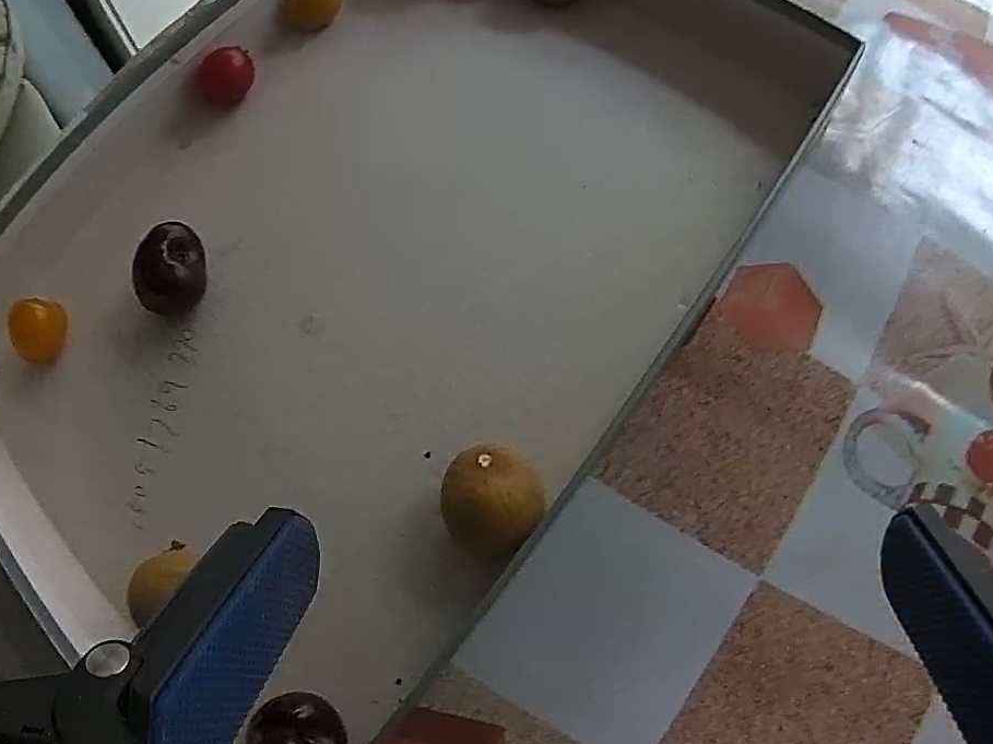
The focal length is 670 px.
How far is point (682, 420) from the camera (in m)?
0.18
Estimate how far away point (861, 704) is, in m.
0.15
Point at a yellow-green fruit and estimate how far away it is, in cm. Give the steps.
Position in the image: (489, 496)
Edges: (451, 460), (527, 537)
Size in the image = √((527 − 451)² + (537 − 460)²) = 108 px
Actual size ≈ 2.5 cm
Depth = focal length × actual size / size in the image = 670 × 2.5 / 108 = 15.5 cm
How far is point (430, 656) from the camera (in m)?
0.15
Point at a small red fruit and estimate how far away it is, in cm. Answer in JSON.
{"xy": [222, 82], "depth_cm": 20.9}
